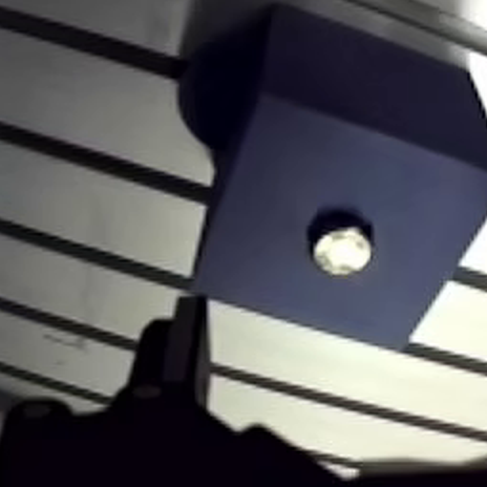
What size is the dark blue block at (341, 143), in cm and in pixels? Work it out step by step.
Real span ≈ 9.7 cm
Edges: (284, 317), (377, 38)
Span in pixels = √((377 - 284)² + (317 - 38)²) = 294 px
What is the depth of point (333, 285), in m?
0.225
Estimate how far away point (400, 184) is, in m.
0.201
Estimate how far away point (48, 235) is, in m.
0.320
